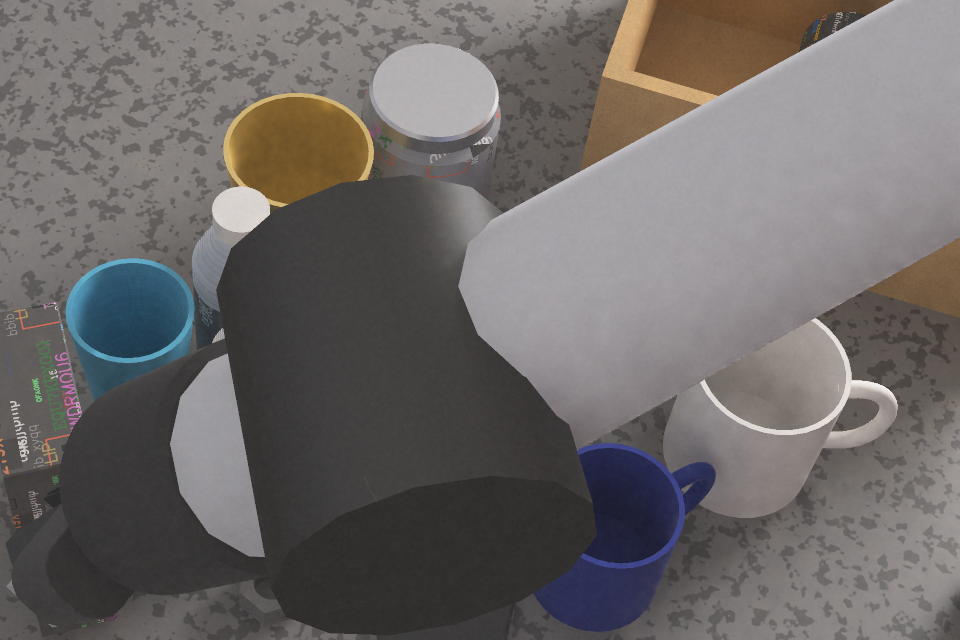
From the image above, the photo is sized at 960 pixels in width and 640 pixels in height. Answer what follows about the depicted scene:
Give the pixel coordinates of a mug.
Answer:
(777, 400)

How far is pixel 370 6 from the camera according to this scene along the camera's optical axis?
121.6 cm

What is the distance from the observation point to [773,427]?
1052mm

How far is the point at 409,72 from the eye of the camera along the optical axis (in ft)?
3.458

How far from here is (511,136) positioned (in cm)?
116.3

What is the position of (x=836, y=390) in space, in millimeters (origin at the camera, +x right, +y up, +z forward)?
(198, -39, 986)

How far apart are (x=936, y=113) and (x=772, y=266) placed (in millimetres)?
54

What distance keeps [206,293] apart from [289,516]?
55.9 cm

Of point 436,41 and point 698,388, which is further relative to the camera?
point 436,41

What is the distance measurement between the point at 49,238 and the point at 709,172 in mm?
727

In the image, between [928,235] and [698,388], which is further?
[698,388]

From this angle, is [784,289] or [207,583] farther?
[207,583]

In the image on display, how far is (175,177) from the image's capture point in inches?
43.95

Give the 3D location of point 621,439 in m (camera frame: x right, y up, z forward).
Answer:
(0.083, -0.070, 1.041)

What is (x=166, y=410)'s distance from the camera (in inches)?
19.23

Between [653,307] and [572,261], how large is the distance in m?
0.022

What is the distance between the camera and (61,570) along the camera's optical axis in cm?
53.9

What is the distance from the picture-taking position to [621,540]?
3.277 feet
